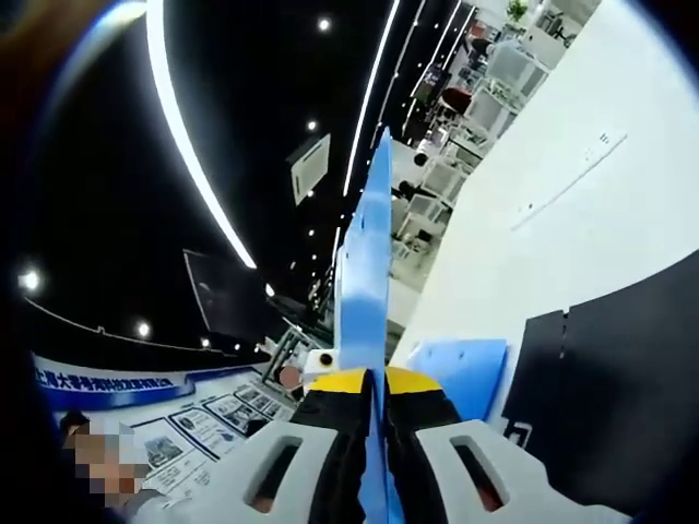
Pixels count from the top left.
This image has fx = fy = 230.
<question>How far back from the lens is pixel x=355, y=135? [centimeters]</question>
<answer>415.0 centimeters</answer>
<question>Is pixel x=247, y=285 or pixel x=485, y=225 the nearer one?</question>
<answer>pixel x=485, y=225</answer>
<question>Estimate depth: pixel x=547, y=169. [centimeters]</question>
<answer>32.4 centimeters</answer>
